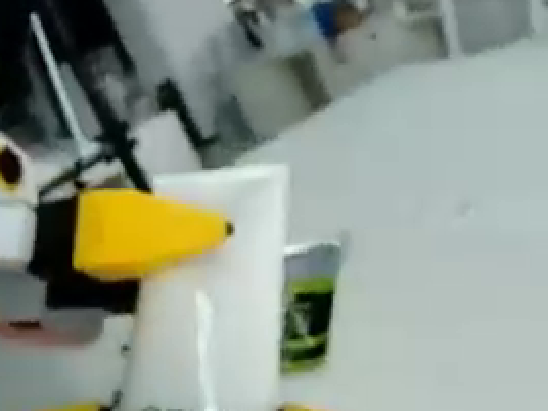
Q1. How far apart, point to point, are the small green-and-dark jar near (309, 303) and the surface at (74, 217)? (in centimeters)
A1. 20.2 cm

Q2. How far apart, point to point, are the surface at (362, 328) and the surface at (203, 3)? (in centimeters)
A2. 464.2 cm

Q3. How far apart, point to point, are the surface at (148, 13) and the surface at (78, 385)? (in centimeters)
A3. 435.1 cm

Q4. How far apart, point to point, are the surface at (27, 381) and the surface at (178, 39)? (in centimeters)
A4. 432.7 cm

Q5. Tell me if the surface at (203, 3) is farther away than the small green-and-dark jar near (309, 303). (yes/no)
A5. yes

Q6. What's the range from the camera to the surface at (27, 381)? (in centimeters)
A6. 32.4 cm

